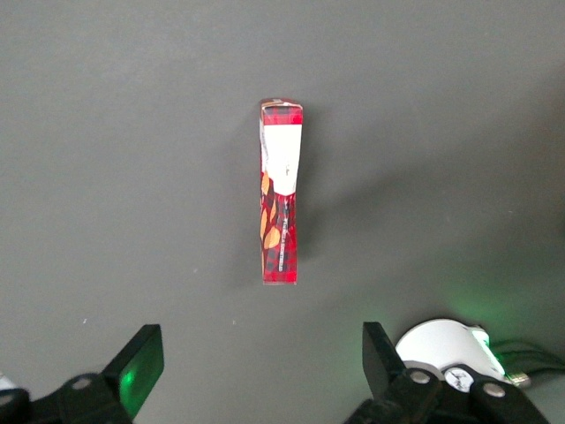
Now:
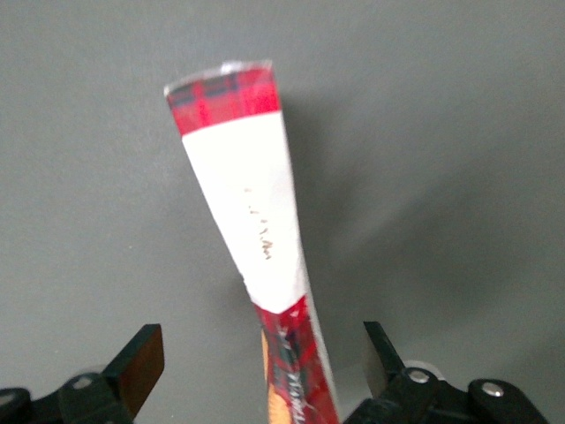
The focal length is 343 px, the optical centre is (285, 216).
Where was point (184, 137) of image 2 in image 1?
[265, 126]
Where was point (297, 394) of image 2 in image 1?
[286, 227]
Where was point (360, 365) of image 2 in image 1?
[306, 245]
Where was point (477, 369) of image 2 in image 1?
[362, 257]
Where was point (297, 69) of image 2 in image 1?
[306, 89]
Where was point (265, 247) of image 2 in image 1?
[286, 170]
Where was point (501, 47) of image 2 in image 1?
[403, 101]
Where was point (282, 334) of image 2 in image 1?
[285, 203]
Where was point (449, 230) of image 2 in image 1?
[363, 184]
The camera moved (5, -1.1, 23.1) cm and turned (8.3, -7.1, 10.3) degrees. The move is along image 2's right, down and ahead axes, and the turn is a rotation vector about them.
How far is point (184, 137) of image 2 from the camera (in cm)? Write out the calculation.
In image 1: (265, 126)
Lens distortion: small
Without the rotation = (265, 126) rotated by (-8.3, 7.1, -10.3) degrees = (296, 179)
Parallax in x = 296 − 184 = 112 px
Pixels from centre = 296 − 285 = 11 px
Depth = (focal length × move right − pixels from centre × move ahead) / parallax = (343 × 5 − 11 × 23.1) / 112 = (1715 − 254.1) / 112 = 1460.9 / 112 = 13.0 cm
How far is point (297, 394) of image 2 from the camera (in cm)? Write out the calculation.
In image 1: (286, 227)
Lens distortion: small
Without the rotation = (286, 227) rotated by (-8.3, 7.1, -10.3) degrees = (335, 273)
Parallax in y = 273 − 394 = -121 px
Pixels from centre = 273 − 216 = 57 px
Depth = (focal length × move down − pixels from centre × move ahead) / parallax = (343 × (-1.1) − 57 × 23.1) / (-121) = (-377.3 − 1316.7) / (-121) = -1694 / (-121) = 14.0 cm
